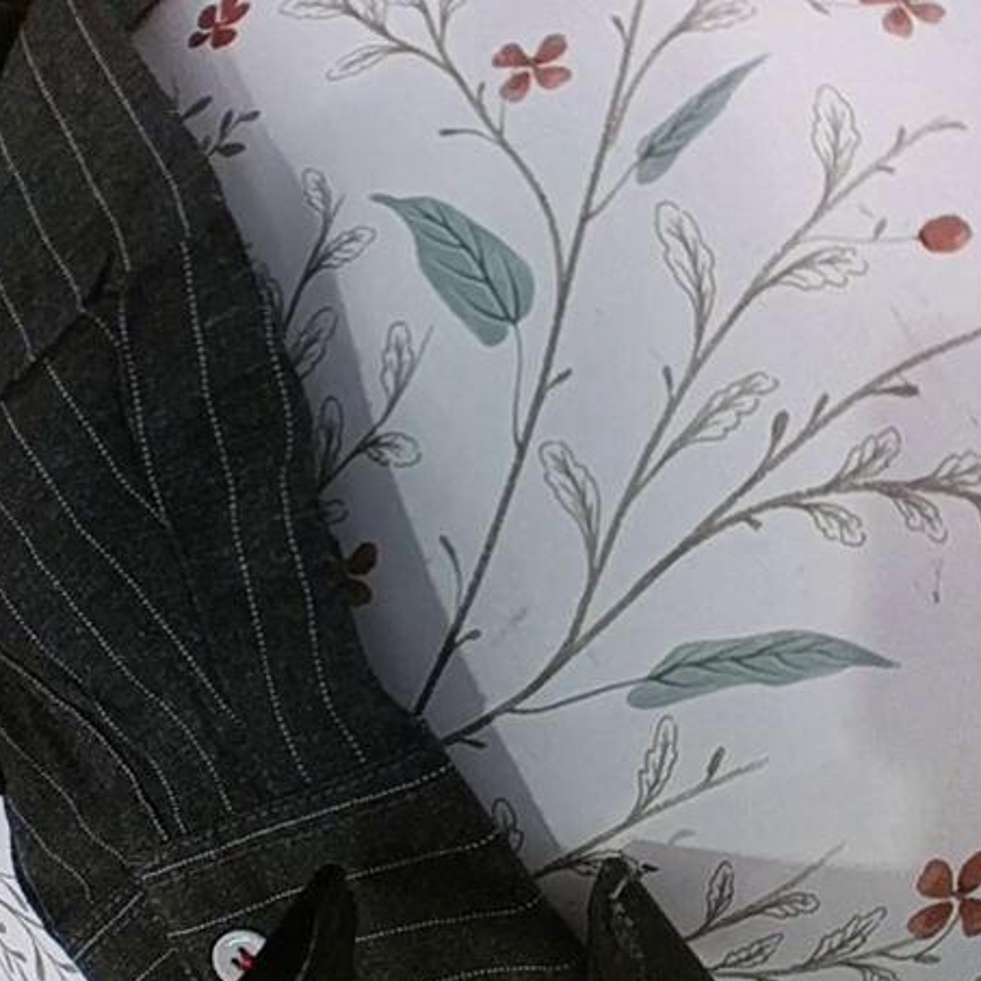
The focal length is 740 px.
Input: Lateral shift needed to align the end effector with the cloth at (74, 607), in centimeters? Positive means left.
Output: 6.3
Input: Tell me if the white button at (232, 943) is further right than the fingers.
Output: No.
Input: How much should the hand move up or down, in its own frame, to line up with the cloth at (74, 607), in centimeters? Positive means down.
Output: -2.9
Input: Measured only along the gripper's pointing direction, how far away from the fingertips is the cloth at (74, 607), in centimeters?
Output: 2.8
